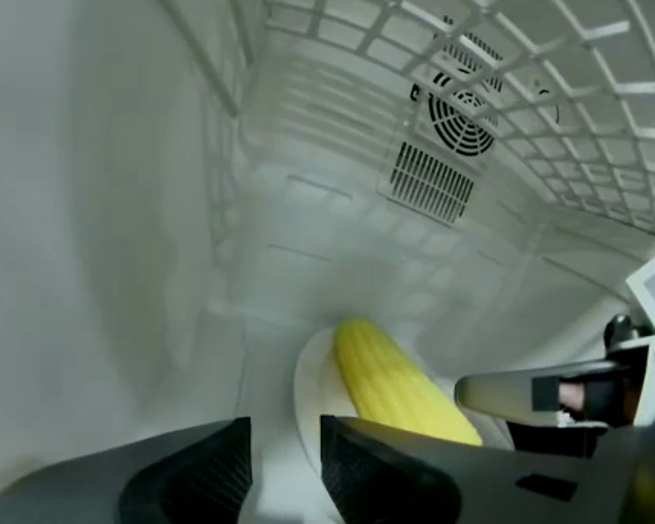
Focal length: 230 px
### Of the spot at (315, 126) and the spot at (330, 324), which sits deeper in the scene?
the spot at (330, 324)

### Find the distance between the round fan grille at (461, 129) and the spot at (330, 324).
about 8.9in

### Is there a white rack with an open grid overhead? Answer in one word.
Yes

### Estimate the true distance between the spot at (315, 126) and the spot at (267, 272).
about 5.2in

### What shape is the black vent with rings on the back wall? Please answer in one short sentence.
It is round, with concentric rings.

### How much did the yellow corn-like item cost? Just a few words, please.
Can't tell from the photo.

